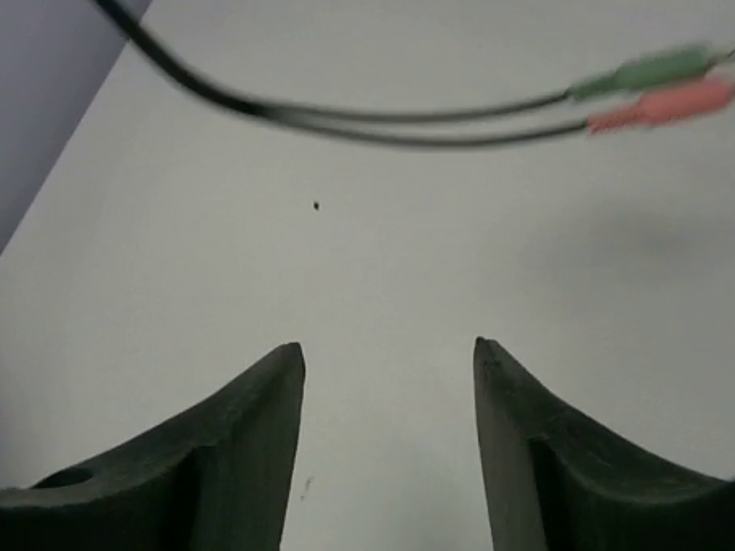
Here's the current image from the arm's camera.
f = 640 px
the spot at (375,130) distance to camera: 0.332 m
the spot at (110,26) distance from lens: 0.616 m
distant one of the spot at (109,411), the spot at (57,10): The spot at (57,10)
